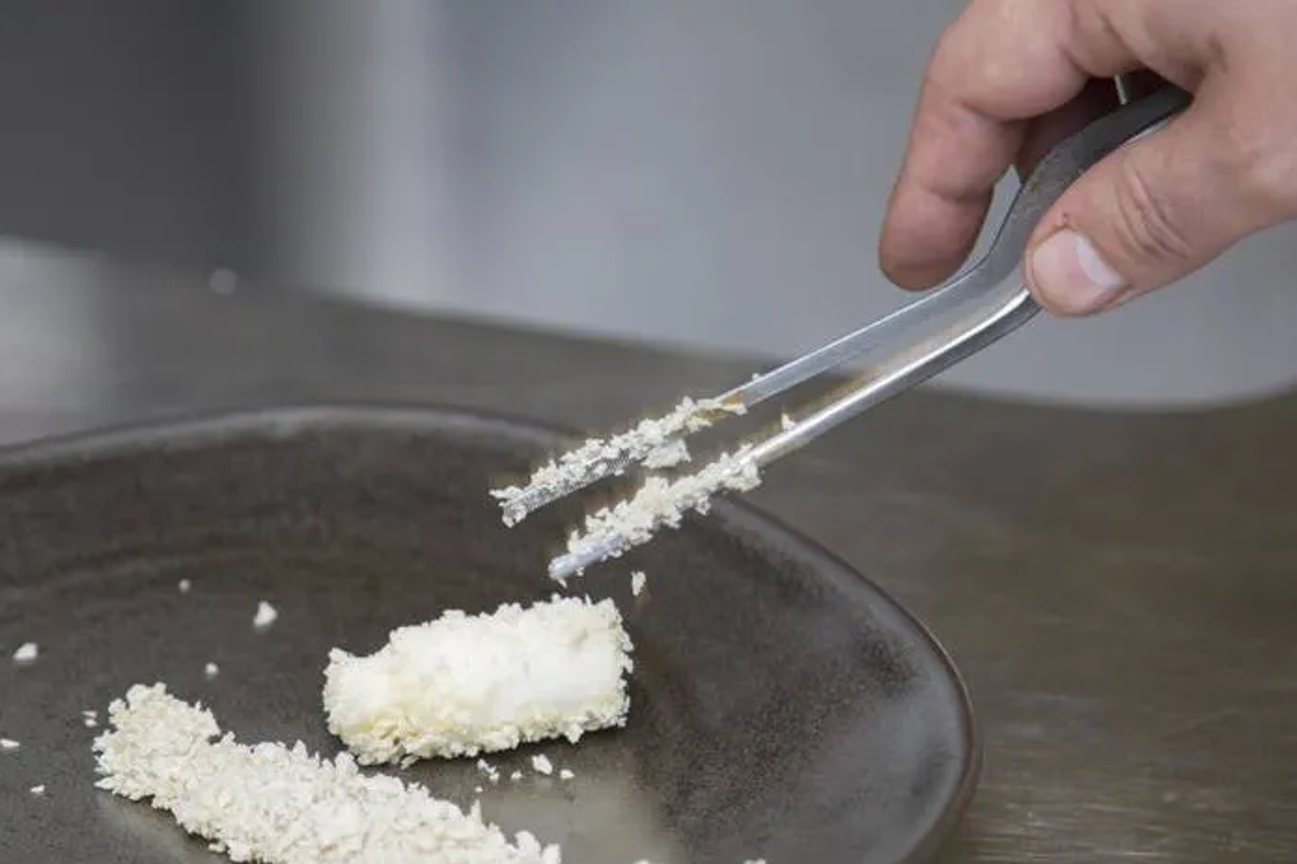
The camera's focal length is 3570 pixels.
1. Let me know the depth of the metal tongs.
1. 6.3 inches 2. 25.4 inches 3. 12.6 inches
2
